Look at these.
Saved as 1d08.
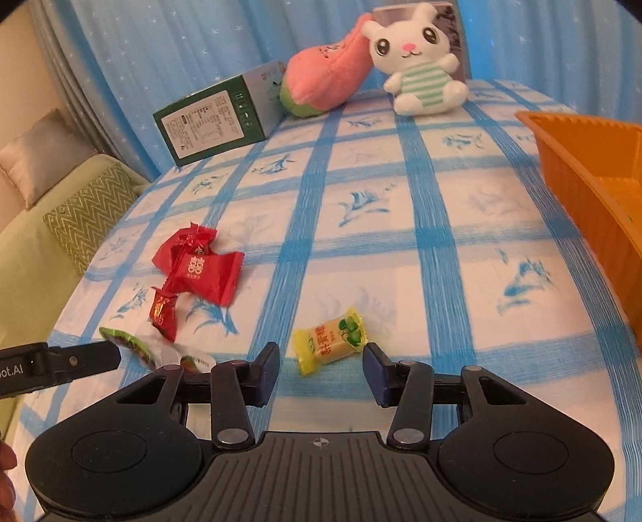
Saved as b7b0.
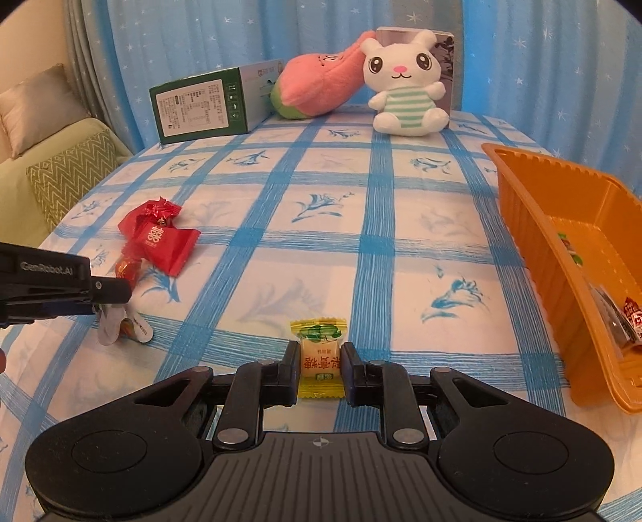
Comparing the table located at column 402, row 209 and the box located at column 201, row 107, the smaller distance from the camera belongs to the table.
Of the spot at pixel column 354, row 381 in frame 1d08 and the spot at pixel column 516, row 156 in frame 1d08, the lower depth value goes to the spot at pixel column 354, row 381 in frame 1d08.
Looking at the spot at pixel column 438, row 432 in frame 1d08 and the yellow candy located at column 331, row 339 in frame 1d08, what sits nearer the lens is the spot at pixel column 438, row 432 in frame 1d08.
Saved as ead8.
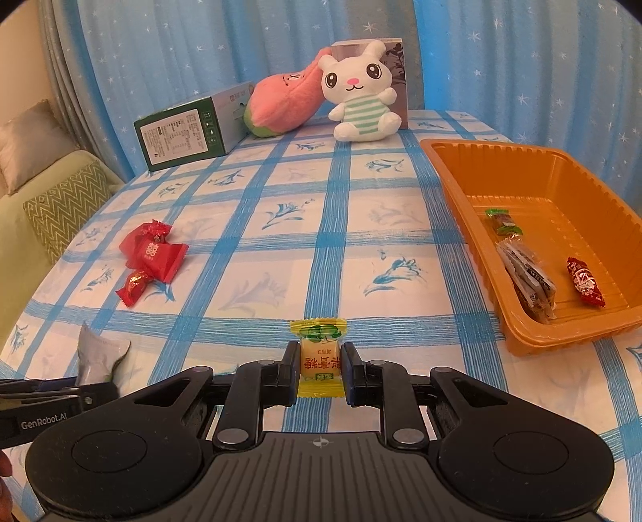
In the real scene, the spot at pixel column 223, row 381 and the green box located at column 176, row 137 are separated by 58.1 centimeters, point to point.
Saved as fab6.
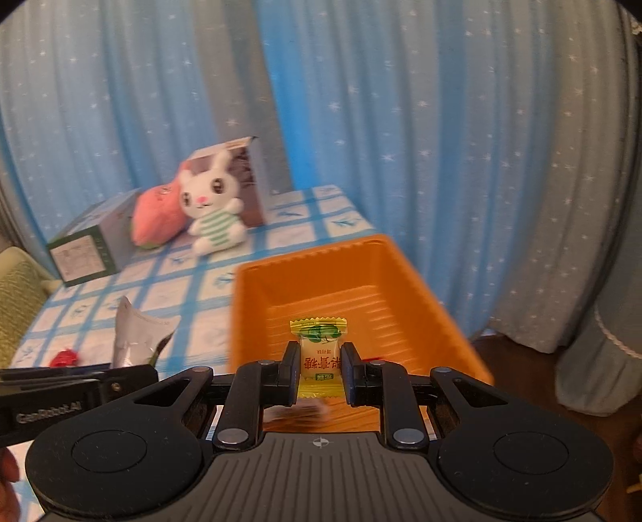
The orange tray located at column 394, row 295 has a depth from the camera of 36.2 centimeters.
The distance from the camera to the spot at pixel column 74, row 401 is 8.4 centimeters.
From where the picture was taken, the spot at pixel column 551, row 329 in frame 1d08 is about 14.0 centimeters away.
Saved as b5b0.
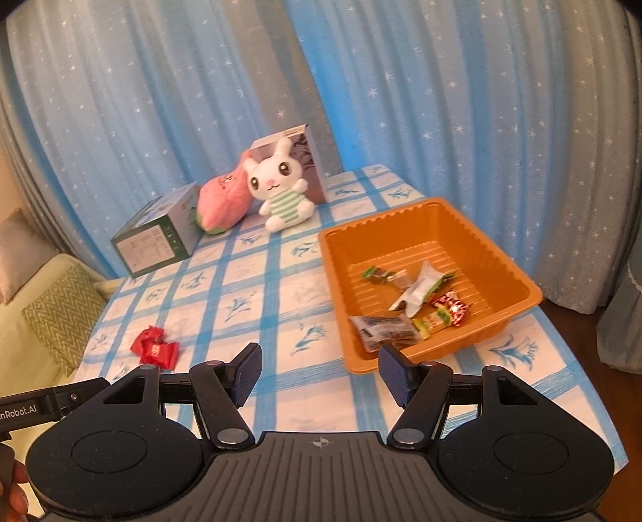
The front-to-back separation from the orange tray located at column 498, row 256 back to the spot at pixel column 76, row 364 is 65.2 centimeters.
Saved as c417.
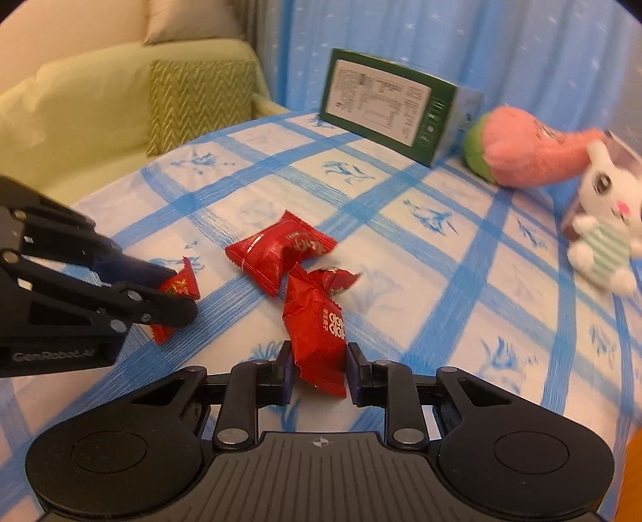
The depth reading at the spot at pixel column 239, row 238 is 22.8 centimeters.
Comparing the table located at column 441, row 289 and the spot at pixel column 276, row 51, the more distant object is the spot at pixel column 276, row 51.
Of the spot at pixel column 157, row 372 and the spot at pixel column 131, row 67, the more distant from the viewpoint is the spot at pixel column 131, row 67.
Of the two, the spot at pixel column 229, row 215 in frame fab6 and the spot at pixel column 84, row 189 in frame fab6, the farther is the spot at pixel column 84, row 189 in frame fab6.
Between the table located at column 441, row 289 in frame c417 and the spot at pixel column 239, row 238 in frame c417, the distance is 16.2 centimeters.
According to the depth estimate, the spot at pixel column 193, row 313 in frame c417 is 15.5 centimeters from the camera.
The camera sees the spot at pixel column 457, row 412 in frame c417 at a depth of 6.4 centimeters.
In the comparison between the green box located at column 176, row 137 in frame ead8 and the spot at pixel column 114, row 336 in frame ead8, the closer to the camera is the spot at pixel column 114, row 336 in frame ead8.
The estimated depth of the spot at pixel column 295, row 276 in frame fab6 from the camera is 40.3 centimeters.
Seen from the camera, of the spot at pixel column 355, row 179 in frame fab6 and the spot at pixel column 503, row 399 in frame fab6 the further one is the spot at pixel column 355, row 179 in frame fab6.
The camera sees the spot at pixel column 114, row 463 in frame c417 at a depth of 4.0 centimeters.
